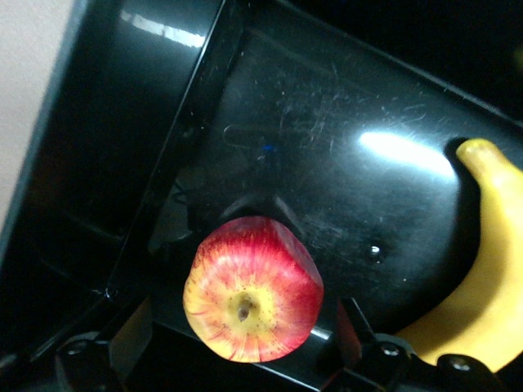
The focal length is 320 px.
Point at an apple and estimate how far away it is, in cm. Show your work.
Location: (253, 290)
Edges: (204, 239), (299, 345)
Size in pixels = sqrt((299 - 204)^2 + (345 - 239)^2) = 142 px
Actual size: about 6.8 cm
Depth = focal length * actual size / size in pixels = 320 * 6.8 / 142 = 15.3 cm
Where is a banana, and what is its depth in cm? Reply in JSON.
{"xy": [476, 322], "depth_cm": 17.5}
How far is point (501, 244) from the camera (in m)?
0.17
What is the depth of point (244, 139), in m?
0.19
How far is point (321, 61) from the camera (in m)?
0.18
